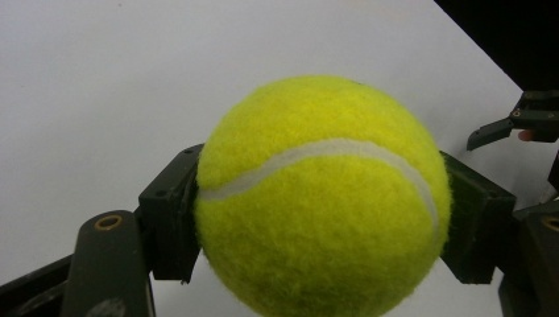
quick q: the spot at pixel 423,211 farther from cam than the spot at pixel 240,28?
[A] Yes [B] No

B

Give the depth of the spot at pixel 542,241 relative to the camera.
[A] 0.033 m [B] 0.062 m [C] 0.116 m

B

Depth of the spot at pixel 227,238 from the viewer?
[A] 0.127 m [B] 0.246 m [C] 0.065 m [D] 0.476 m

C

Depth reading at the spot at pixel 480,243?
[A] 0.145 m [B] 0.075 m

B

